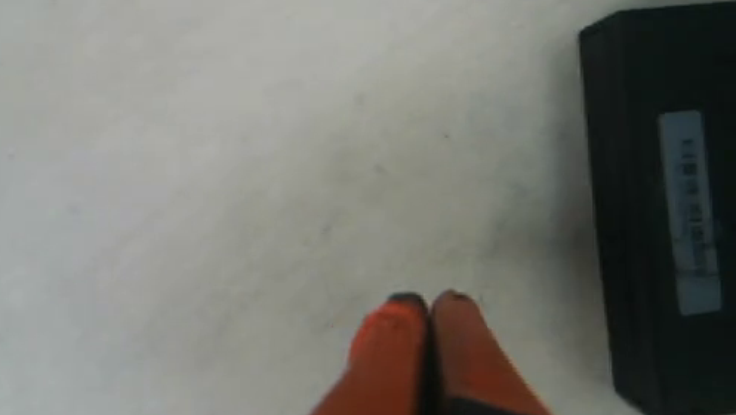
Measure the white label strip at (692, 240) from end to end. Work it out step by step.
Real span: about 3.9 cm
Edges: (680, 111), (700, 313)
Span in pixels = sqrt((700 - 680)^2 + (313 - 111)^2) = 203 px
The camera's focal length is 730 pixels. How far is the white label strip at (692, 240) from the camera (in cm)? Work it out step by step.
Depth = focal length * real span / span in pixels = 730 * 3.9 / 203 = 14.0 cm
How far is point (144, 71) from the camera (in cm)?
14.8
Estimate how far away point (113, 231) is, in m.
0.146
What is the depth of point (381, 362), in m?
0.092
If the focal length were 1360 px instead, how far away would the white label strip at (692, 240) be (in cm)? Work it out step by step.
Depth = focal length * real span / span in pixels = 1360 * 3.9 / 203 = 26.1 cm
